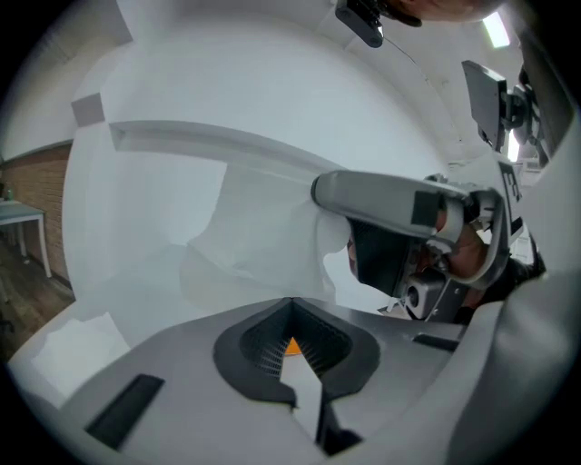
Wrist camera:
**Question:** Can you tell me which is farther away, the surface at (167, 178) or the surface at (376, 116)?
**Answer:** The surface at (376, 116).

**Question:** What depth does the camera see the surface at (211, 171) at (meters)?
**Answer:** About 0.768 m.

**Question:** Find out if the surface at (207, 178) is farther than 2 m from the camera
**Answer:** No.

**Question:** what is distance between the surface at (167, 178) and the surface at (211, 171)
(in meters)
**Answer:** About 0.302 m.

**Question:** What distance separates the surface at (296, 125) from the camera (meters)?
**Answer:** About 0.745 m.

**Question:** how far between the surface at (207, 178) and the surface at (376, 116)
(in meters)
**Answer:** About 1.563 m.

